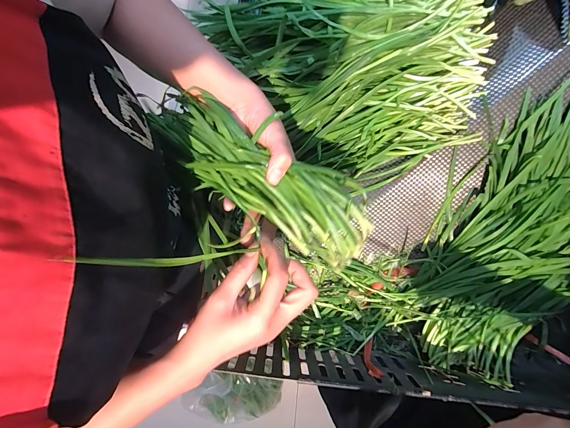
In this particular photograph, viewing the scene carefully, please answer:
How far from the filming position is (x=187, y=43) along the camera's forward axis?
1.012 ft

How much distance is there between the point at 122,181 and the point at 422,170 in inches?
15.16

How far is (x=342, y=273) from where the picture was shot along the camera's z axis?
1.465 ft

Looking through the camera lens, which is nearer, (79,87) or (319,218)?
(79,87)

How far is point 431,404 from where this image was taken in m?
0.553

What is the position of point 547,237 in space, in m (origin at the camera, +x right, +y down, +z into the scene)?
(0.375, 0.033, 0.397)

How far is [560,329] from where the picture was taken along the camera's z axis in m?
0.487

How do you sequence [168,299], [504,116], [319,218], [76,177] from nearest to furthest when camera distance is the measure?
[76,177] < [319,218] < [168,299] < [504,116]

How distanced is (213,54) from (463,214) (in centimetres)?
41.7

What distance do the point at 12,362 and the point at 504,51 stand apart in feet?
1.969

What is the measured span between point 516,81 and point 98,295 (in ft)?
1.760

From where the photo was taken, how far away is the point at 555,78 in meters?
0.369

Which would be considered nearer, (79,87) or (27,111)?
(27,111)

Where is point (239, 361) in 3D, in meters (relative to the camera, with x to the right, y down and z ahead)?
(-0.059, 0.193, 0.365)

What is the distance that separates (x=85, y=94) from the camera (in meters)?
0.190

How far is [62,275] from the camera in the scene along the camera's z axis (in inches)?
6.54

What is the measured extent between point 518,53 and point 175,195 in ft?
1.610

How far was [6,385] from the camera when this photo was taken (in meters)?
0.158

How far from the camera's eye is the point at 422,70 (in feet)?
1.155

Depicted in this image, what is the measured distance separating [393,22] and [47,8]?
0.340 m

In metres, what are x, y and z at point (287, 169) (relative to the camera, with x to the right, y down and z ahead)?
(0.003, -0.045, 0.282)

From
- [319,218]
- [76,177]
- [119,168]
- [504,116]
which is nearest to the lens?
[76,177]

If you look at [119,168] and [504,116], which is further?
[504,116]
